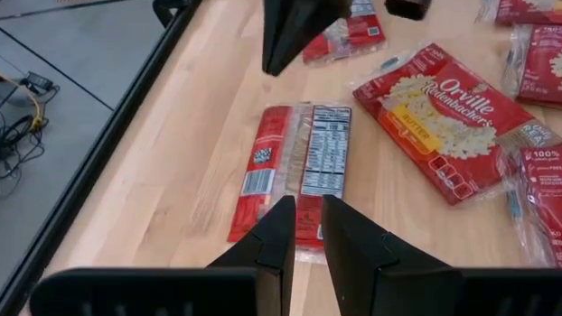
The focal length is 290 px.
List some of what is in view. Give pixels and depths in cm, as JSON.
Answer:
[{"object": "back-up bag", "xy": [303, 172], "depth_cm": 28.5}]

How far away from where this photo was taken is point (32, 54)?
2.871 metres

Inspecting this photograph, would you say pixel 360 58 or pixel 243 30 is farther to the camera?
pixel 243 30

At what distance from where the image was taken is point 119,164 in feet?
1.293

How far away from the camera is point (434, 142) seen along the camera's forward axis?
270 mm

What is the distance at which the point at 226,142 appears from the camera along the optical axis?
0.361 m

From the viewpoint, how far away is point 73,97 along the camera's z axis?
89.04 inches

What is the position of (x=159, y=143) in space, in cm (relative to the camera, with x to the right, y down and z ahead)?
(-16.3, -2.0, 39.4)

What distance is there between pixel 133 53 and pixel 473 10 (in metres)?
2.541

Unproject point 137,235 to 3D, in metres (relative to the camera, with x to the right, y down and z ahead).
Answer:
(-0.160, 0.086, 0.325)

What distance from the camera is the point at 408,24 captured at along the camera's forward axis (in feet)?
1.242

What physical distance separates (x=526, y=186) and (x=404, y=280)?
0.247 metres

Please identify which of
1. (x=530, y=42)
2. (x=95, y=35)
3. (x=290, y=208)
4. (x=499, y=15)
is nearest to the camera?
(x=290, y=208)

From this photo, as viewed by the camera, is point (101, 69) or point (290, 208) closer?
point (290, 208)

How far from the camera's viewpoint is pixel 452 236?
236 mm

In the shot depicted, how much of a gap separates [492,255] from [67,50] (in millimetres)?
3496

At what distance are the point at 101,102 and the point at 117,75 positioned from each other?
11.72 inches

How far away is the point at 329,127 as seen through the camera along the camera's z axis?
12.06 inches
